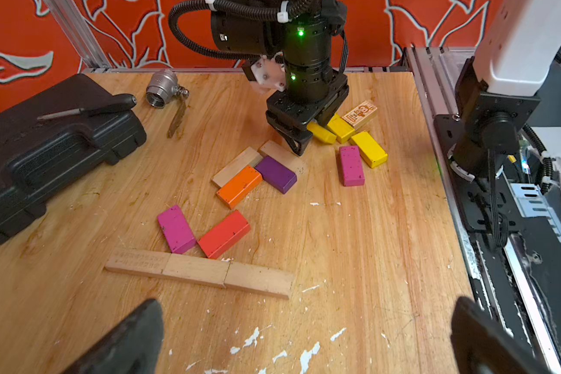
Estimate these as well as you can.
Told to pick the object farther left in the photo, which should the robot choose: the magenta block at [351, 171] or the orange block at [242, 184]? Answer: the orange block
To look directly at the purple block at [178, 234], should a person facing the camera head-on turn left or right? Answer: right
If the image were flipped left-to-right, on which side of the magenta block at [351, 171] would the red block at [219, 239] be, right or left? Answer: right
Which way should the purple block at [178, 234] slide to reach the farther side edge of the photo, left or right? Answer: right
